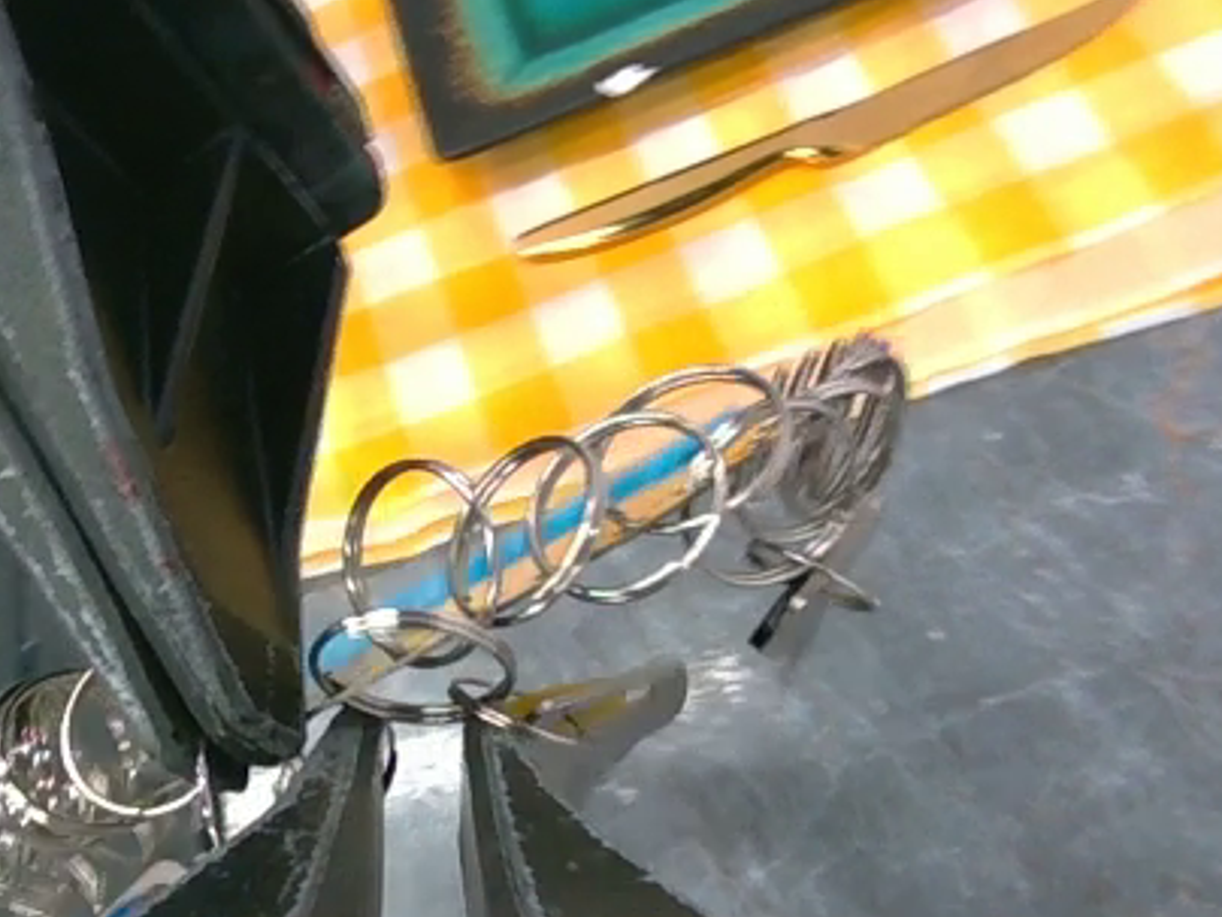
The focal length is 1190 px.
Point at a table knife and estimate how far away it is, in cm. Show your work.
Location: (839, 131)
Opposite edges: (534, 256), (1120, 18)
Size in pixels = √((1120 − 534)² + (256 − 18)²) = 632 px
True size ≈ 19.8 cm
Depth = focal length × true size / size in pixels = 1190 × 19.8 / 632 = 37.3 cm
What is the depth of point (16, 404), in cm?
12.3
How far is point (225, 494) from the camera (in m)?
0.14
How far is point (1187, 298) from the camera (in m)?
0.34
